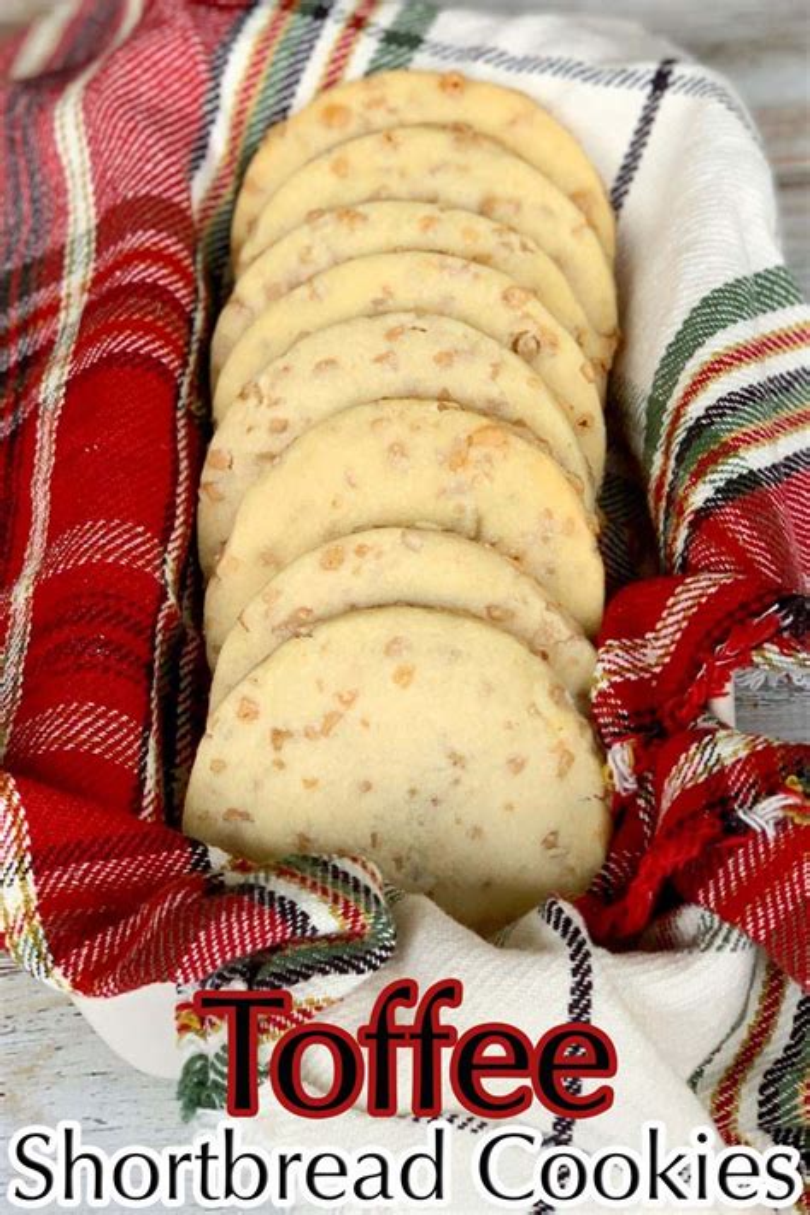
* **the stack of cookies z distance from camera (centimetres):** 44.1
* **depth to the round cookie @ (409, 764) (centimetres):** 42.6
* **the stack of cookies @ (410, 496) / the round cookie @ (409, 764) distance (centimetres):** 5.1
* **the spot at (786, 610) distance to camera (centimetres):** 42.8
* **depth of the spot at (807, 253) (centimetres):** 57.9
* **the spot at (491, 756) distance from the spot at (786, 610) (centimetres):** 5.9
* **true distance the spot at (316, 619) to the spot at (807, 253) (centimetres):** 20.5
